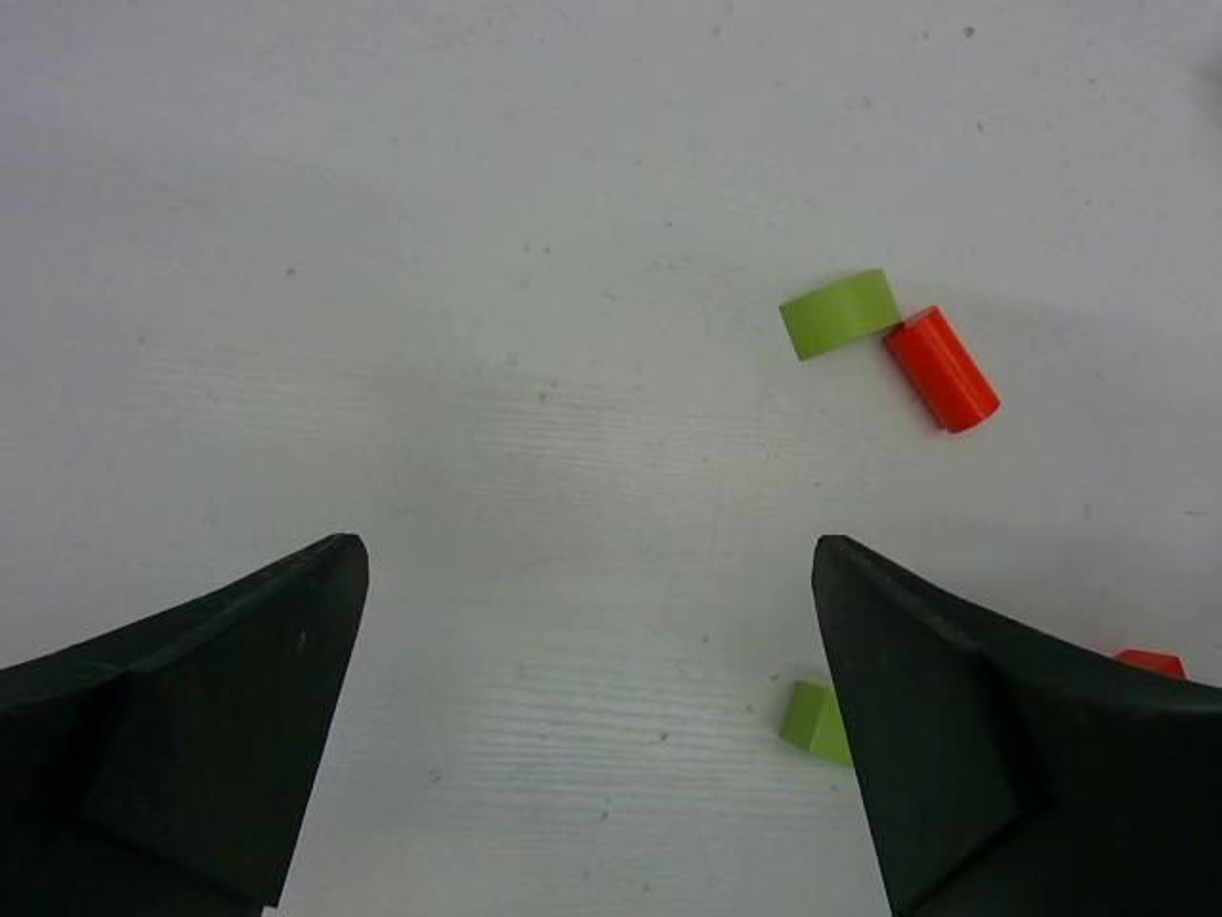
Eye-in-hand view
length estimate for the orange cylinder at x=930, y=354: 5 cm
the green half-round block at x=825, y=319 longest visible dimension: 5 cm
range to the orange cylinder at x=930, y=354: 31 cm
